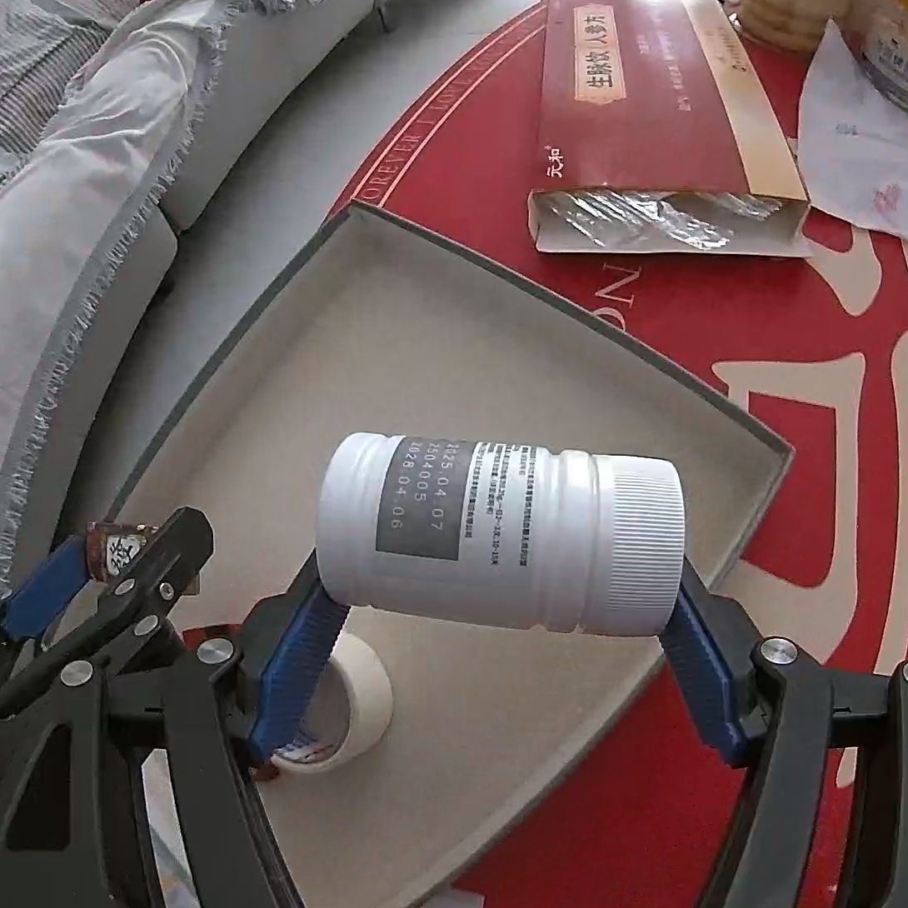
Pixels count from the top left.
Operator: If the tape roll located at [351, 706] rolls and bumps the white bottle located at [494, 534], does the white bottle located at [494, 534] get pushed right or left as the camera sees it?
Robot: right
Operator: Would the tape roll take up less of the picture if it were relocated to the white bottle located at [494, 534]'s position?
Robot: no
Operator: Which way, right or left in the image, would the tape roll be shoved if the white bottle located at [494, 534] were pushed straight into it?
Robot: left
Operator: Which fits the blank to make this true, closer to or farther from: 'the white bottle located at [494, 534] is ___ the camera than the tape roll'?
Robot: closer to
